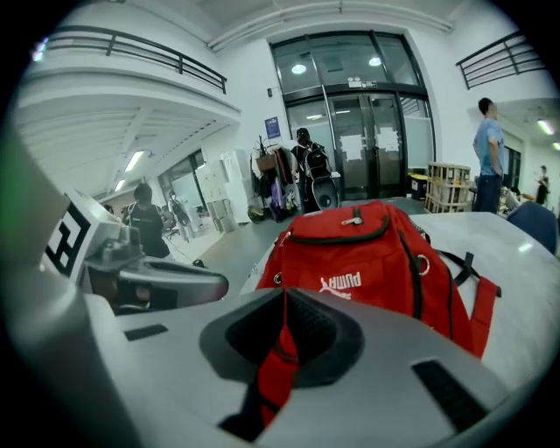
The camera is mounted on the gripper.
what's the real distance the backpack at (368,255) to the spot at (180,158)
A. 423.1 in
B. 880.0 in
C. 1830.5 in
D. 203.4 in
D. 203.4 in
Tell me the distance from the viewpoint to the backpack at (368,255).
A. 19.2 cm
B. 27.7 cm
A. 19.2 cm
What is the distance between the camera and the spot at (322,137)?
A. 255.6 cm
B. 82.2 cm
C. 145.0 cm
A. 255.6 cm
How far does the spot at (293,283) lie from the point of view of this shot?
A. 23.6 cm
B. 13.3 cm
A. 23.6 cm
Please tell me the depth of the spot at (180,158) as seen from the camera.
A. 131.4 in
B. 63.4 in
A. 131.4 in
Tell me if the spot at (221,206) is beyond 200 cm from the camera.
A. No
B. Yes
B. Yes
